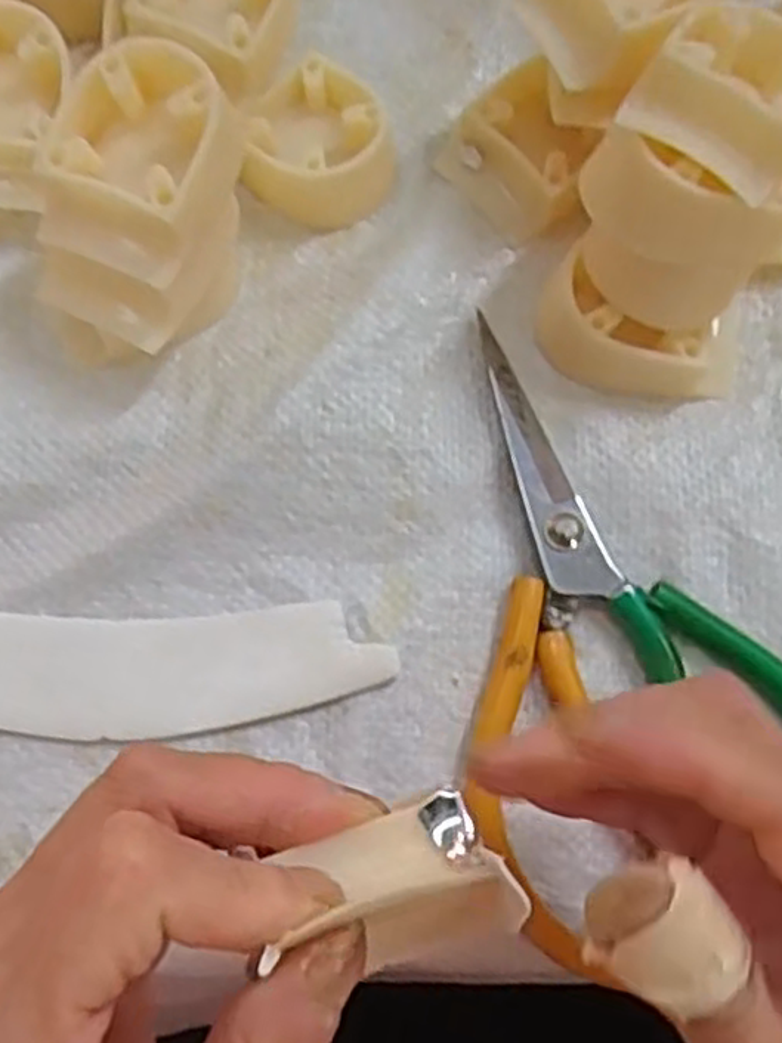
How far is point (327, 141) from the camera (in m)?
0.307
